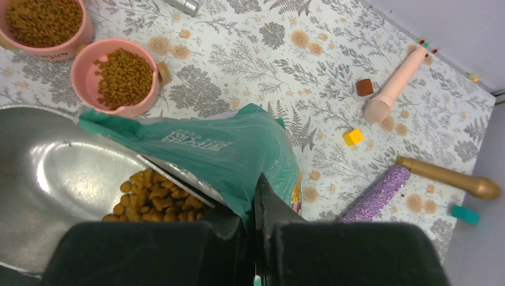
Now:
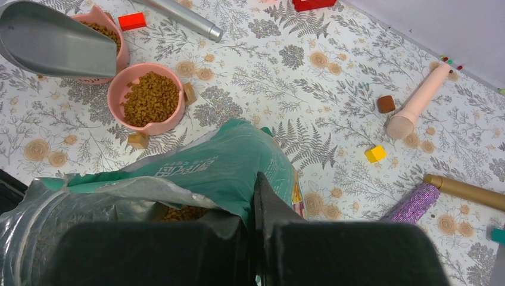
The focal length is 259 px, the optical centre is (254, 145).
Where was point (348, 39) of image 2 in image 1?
[329, 18]
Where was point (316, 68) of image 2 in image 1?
[297, 48]
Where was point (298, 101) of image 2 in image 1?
[278, 83]
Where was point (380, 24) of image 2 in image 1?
[361, 3]
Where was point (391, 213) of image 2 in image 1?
[365, 193]
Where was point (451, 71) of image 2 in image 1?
[427, 54]
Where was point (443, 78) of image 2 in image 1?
[419, 61]
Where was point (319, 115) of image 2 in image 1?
[299, 97]
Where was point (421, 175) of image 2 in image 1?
[394, 157]
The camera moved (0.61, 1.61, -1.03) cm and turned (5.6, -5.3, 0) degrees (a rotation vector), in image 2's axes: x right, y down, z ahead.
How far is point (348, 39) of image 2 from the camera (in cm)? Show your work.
Same point in image 1: (329, 18)
Lens distortion: small
With the camera's turn undone = (329, 18) rotated by (-5.6, 5.3, 0) degrees = (352, 45)
Shift in y = 45 − 39 = 6 px, too small to triangulate
Depth by eye ≈ 59.6 cm
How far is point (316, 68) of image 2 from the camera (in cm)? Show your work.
Same point in image 1: (297, 48)
Lens distortion: small
With the camera's turn undone = (297, 48) rotated by (-5.6, 5.3, 0) degrees = (320, 74)
Shift in y = 74 − 68 = 6 px, too small to triangulate
Depth by eye ≈ 56.5 cm
